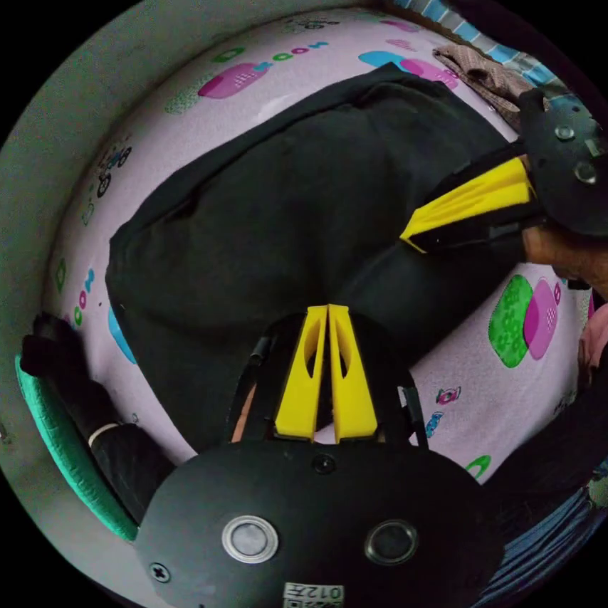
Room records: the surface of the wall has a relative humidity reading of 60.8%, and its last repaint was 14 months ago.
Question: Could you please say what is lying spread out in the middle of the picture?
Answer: It is a piece of black cloth, possibly a garment.

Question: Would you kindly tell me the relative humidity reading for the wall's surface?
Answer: 60.8%

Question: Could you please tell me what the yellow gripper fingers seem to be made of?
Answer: They seem to be made of plastic.

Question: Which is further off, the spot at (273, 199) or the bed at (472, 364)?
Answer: the bed

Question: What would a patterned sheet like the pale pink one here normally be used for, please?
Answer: It is normally used to cover a bed or mattress.

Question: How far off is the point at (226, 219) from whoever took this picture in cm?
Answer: approx. 18.4 cm

